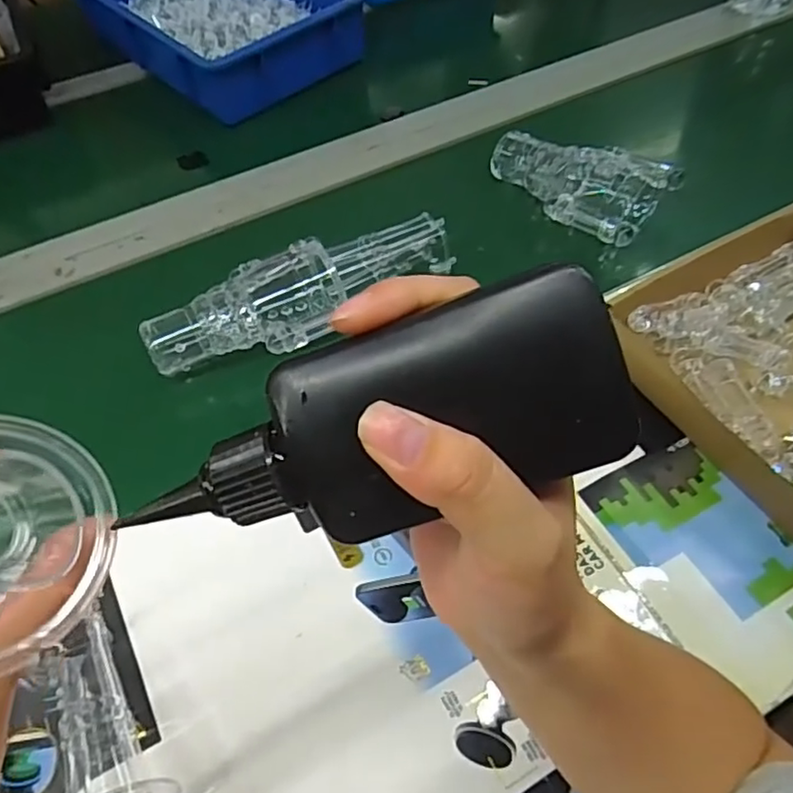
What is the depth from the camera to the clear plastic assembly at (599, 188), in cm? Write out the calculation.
Edge pixels: (491, 159), (656, 209)
Actual span parallel to the image plane ≈ 18.7 cm
Span in the image = √((656 - 491)² + (209 - 159)²) = 172 px
Focal length ≈ 630 px
Depth = focal length × actual span / span in the image = 630 × 18.7 / 172 = 68.5 cm
